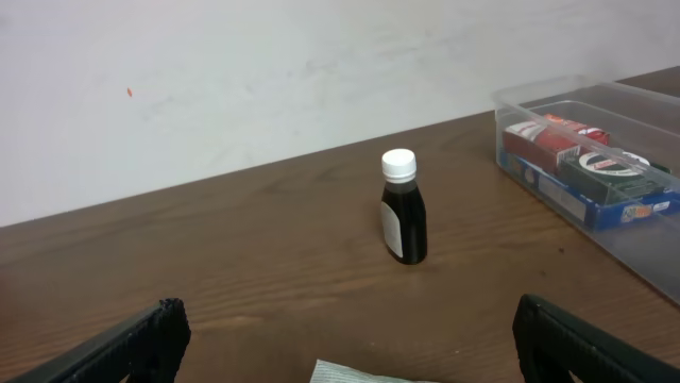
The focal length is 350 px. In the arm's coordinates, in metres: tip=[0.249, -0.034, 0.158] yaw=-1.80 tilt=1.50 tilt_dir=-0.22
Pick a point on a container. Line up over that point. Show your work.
Container: at (649, 259)
Going straight down, the gripper lands: below the image
Gap right in the image ≈ 0.228 m
Gap up in the image ≈ 0.146 m
Image right, in the arm's axes = (cos(yaw), sin(yaw)) = (cos(-1.80), sin(-1.80)) = (-0.227, -0.974)
Image up, in the arm's axes = (-sin(yaw), cos(yaw)) = (0.974, -0.227)
Move = gap right * image right + gap up * image up = 0.228 * (-0.227, -0.974) + 0.146 * (0.974, -0.227) = (0.090, -0.255) m
Goal = tip + move = (0.249, -0.034) + (0.090, -0.255) = (0.339, -0.289) m
Distance to move = sqrt(0.090^2 + (-0.255)^2) = 0.270 m
Lined up to begin with (within 0.02 m)? 0.270 >= 0.02, so no
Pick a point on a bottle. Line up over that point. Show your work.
Bottle: at (404, 209)
Going straight down, the gripper lands: below the image
Gap right in the image ≈ 0.041 m
Gap up in the image ≈ 0.199 m
Image right, in the arm's axes = (cos(yaw), sin(yaw)) = (cos(-1.80), sin(-1.80)) = (-0.227, -0.974)
Image up, in the arm's axes = (-sin(yaw), cos(yaw)) = (0.974, -0.227)
Move = gap right * image right + gap up * image up = 0.041 * (-0.227, -0.974) + 0.199 * (0.974, -0.227) = (0.185, -0.085) m
Goal = tip + move = (0.249, -0.034) + (0.185, -0.085) = (0.434, -0.119) m
Distance to move = sqrt(0.185^2 + (-0.085)^2) = 0.204 m
Lined up to begin with (within 0.02 m)? 0.204 >= 0.02, so no
